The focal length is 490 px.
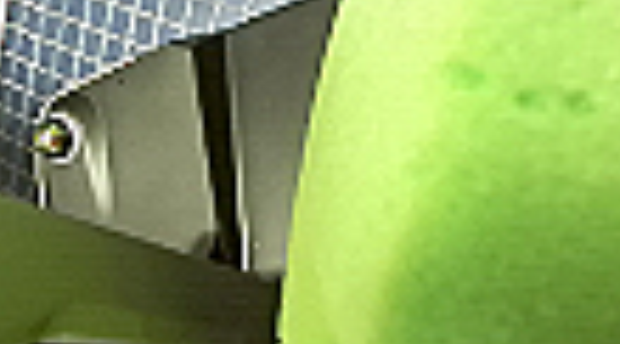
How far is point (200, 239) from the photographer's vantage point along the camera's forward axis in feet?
1.485

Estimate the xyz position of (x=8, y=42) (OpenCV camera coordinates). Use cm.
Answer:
(-57.5, -24.8, 97.3)

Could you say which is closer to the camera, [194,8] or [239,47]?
[239,47]

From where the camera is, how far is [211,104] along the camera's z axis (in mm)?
472

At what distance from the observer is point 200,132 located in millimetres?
460

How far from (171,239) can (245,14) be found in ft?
1.338

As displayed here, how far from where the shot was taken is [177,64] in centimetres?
47.6

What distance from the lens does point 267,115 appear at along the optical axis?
46.8 cm

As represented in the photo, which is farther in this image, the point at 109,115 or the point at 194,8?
the point at 194,8

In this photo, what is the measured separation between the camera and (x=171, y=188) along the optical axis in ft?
1.550

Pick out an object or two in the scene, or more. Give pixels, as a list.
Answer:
- sponge [555, 166]

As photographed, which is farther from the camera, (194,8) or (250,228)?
(194,8)

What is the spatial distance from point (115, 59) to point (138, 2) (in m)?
0.105

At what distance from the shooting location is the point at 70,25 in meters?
0.900

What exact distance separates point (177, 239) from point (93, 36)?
569 millimetres

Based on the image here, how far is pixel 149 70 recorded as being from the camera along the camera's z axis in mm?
492

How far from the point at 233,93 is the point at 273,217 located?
0.132m

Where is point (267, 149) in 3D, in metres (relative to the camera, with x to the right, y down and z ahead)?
(-0.039, -0.021, 0.462)
